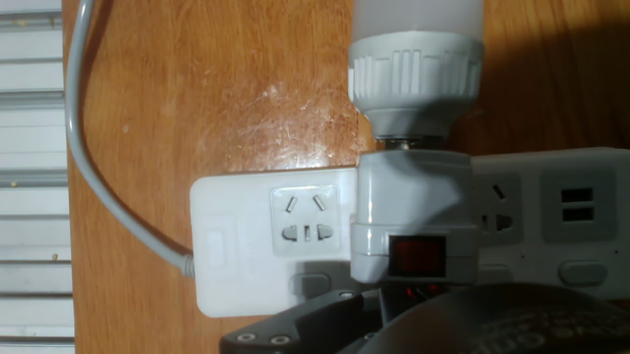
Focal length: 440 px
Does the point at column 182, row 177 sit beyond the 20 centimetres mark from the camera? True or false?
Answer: true
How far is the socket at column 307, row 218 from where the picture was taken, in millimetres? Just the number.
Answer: 218
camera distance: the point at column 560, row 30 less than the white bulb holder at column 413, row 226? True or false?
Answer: false
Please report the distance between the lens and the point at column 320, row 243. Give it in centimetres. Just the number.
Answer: 21.8
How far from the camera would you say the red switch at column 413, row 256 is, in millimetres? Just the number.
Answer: 148
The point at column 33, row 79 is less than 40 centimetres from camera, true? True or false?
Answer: true
